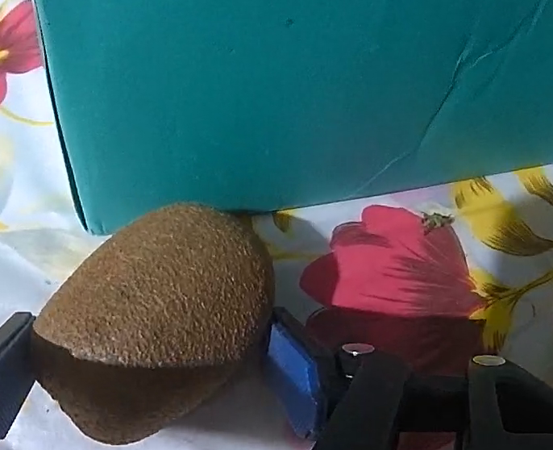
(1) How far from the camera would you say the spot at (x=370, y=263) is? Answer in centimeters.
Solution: 18.7 centimeters
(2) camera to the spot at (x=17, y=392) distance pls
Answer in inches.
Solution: 4.4 inches
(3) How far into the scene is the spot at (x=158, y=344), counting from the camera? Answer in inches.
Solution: 4.7 inches
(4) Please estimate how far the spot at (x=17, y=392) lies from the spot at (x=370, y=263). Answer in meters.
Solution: 0.113 meters
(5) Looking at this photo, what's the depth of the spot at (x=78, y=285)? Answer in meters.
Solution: 0.129 meters
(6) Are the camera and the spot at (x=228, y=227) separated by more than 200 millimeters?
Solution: Nope
